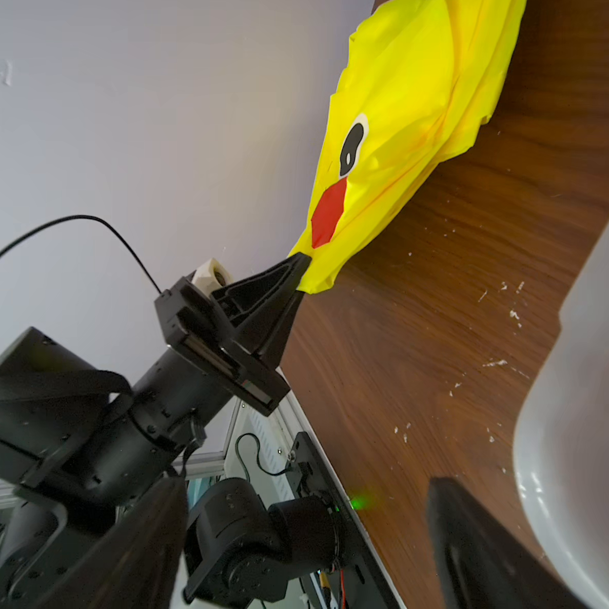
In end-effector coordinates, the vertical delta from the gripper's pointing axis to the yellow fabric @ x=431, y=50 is 13 centimeters up.
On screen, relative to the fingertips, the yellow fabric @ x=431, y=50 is higher.
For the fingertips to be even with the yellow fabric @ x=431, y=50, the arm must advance 21 centimeters.
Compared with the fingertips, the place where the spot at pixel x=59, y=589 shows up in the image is lower.
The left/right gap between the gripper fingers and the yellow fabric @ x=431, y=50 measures 9 centimeters to the right.
